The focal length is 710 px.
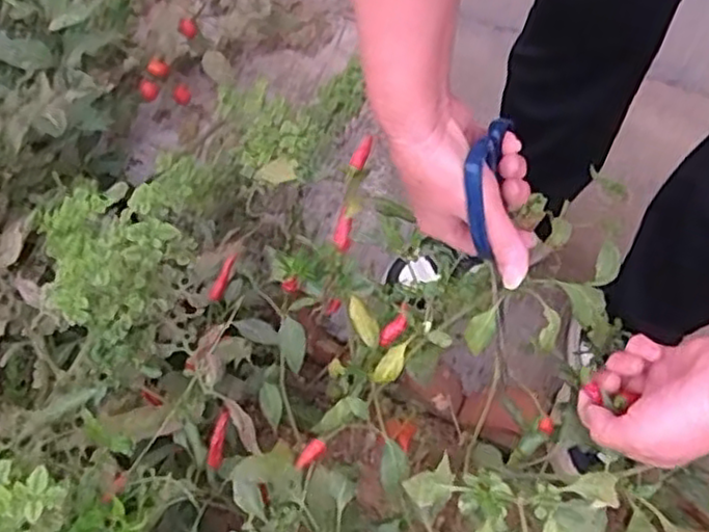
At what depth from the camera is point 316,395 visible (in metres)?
0.855

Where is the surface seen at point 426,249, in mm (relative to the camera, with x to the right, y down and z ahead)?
(47, -11, 464)

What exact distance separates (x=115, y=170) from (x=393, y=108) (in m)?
0.549

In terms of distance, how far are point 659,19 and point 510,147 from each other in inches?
10.08

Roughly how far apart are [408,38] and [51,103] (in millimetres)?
425

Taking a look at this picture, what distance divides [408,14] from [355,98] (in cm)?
55.7

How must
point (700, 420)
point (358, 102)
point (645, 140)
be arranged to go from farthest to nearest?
point (645, 140), point (358, 102), point (700, 420)

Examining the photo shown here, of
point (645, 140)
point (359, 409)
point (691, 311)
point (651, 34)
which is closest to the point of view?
point (359, 409)

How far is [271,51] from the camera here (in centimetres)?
108.3

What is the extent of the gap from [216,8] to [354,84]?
32.8cm

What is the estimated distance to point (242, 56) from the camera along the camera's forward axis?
1.077 meters

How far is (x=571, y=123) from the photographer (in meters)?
0.631

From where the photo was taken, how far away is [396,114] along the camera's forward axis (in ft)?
1.221

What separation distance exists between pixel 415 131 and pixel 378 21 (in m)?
0.061

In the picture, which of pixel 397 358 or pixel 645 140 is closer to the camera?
pixel 397 358

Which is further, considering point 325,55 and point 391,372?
point 325,55

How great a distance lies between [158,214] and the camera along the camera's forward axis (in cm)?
43.5

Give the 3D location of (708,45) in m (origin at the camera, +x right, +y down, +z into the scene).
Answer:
(0.493, -0.308, 0.975)

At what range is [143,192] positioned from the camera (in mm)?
428

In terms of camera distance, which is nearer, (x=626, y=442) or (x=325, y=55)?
(x=626, y=442)

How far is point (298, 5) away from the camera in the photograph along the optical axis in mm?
1127

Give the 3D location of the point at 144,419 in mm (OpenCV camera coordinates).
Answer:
(-144, 104, 487)

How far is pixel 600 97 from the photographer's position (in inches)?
23.93
